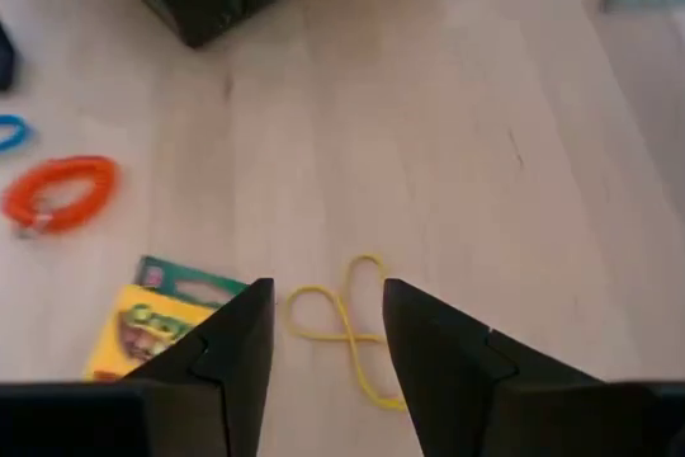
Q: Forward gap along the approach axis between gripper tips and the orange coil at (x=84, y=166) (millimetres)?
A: Around 131 mm.
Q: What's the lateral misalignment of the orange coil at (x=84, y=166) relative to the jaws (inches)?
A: Left 5.1 in.
